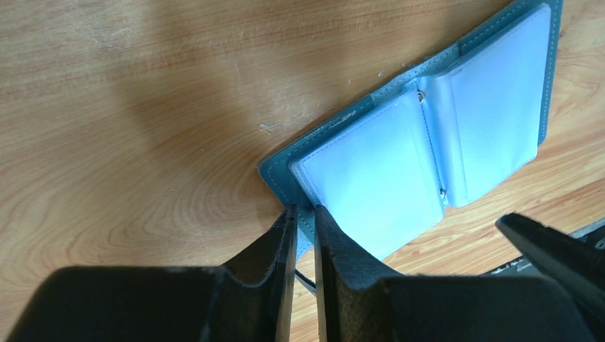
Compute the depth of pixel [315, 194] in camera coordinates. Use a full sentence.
The camera sees pixel [315, 194] at a depth of 14.1 centimeters.

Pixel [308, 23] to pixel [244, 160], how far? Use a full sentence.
Going straight from pixel [308, 23] to pixel [244, 160] covers 5.8 centimeters.

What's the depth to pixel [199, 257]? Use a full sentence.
In camera coordinates, pixel [199, 257] has a depth of 14.8 centimeters.

